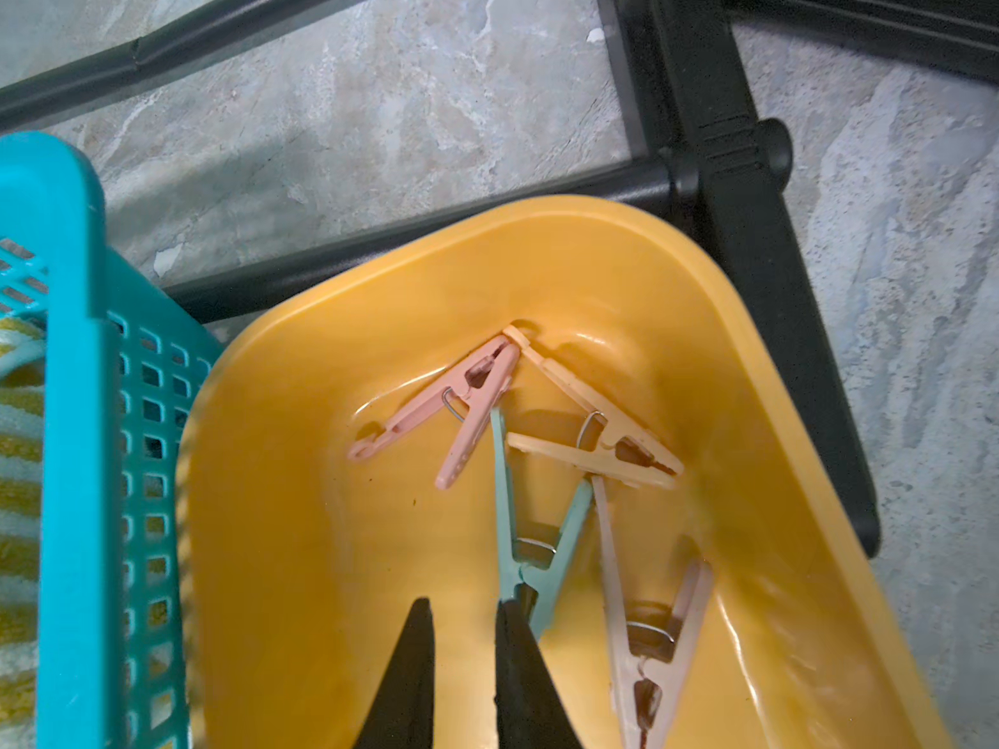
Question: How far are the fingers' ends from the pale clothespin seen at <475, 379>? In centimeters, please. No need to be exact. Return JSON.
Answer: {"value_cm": 10}

